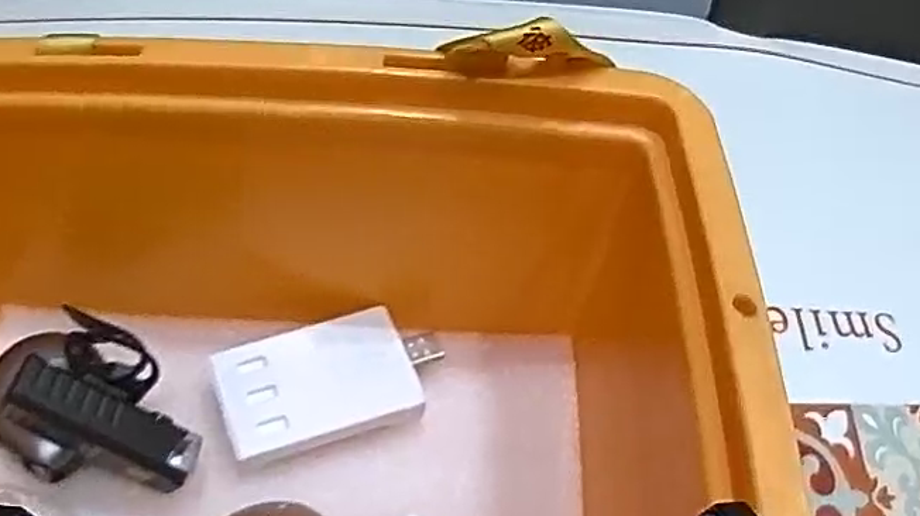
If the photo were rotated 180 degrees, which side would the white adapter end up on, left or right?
right
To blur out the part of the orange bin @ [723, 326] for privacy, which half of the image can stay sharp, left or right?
left
